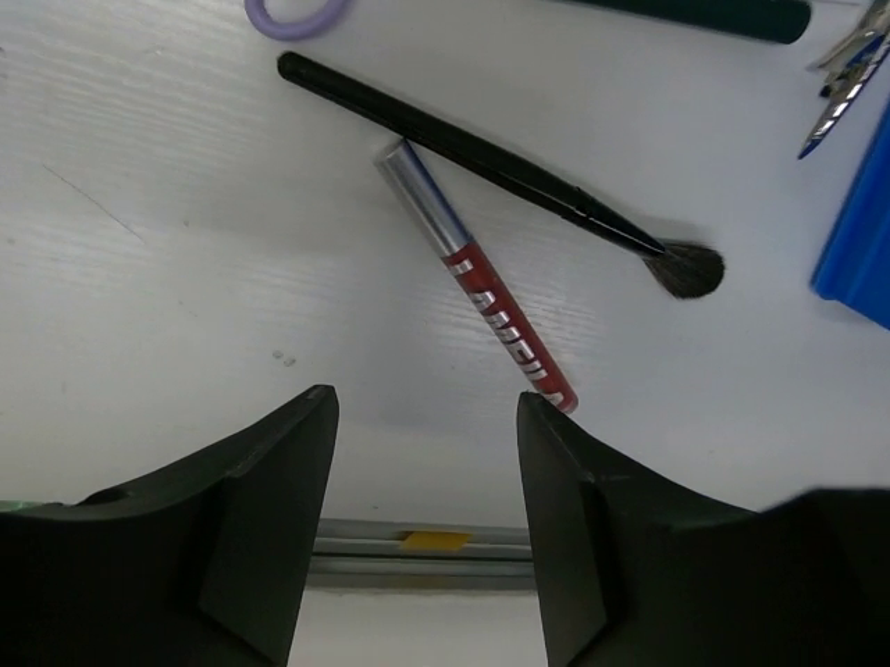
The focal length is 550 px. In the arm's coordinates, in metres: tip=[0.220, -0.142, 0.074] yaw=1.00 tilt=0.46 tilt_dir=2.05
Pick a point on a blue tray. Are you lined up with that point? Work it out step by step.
Blue tray: at (851, 277)
Where the gripper would land: (390, 306)
Offset right in the image ≈ 0.186 m
Offset up in the image ≈ 0.004 m
Image right, in the arm's axes = (cos(yaw), sin(yaw)) = (cos(1.00), sin(1.00)) = (0.540, 0.841)
Image up, in the arm's axes = (-sin(yaw), cos(yaw)) = (-0.841, 0.540)
Move = offset right · image right + offset up · image up = 0.186 · (0.540, 0.841) + 0.004 · (-0.841, 0.540) = (0.097, 0.159) m
New position = tip + move = (0.220, -0.142) + (0.097, 0.159) = (0.317, 0.017) m
Distance to move = √(0.097² + 0.159²) = 0.186 m
Lined up (within 0.02 m)? 0.186 ≥ 0.02, so no
